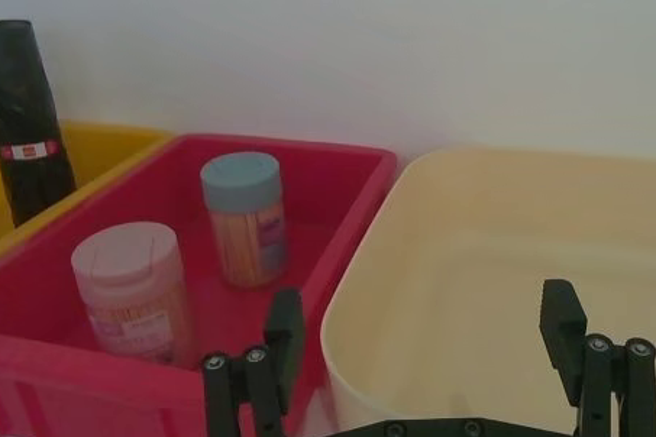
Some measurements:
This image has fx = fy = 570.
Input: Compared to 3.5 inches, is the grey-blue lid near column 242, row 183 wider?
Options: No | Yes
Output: No
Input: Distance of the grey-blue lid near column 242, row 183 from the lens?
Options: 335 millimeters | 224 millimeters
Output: 335 millimeters
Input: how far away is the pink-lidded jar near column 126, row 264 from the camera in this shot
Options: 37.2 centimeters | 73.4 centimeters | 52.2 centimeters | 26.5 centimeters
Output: 26.5 centimeters
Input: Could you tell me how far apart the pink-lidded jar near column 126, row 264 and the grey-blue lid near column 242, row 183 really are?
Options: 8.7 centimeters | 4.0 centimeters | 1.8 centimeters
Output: 8.7 centimeters
